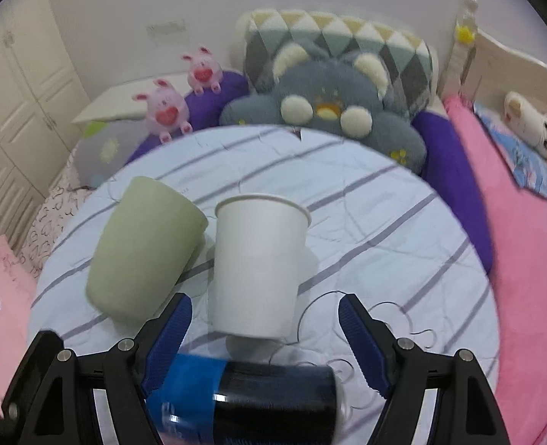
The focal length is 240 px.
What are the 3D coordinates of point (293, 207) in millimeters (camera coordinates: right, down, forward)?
(13, -10, 153)

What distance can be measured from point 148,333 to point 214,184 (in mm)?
190

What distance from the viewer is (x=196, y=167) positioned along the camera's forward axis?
259mm

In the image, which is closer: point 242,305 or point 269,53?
point 242,305

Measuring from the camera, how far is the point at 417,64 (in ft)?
1.78

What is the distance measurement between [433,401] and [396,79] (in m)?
0.83

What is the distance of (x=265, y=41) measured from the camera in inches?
25.27

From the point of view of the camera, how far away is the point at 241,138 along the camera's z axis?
28.5 centimetres

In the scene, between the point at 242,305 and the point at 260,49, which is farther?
the point at 260,49

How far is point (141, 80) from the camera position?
1059 mm

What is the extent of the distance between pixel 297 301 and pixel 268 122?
59.1cm

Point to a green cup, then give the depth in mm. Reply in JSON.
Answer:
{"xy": [142, 253], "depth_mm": 141}

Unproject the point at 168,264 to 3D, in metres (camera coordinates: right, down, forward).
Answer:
(-0.075, 0.029, 0.155)

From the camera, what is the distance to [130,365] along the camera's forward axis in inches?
2.29

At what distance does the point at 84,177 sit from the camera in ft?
2.65

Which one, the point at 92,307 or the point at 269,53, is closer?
the point at 92,307

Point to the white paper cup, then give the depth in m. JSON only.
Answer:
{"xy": [258, 264], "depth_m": 0.138}

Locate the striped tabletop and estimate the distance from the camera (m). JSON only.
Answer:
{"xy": [401, 242], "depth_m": 0.201}

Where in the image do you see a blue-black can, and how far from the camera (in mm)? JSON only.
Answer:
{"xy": [245, 406], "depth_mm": 92}

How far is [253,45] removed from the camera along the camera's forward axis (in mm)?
657
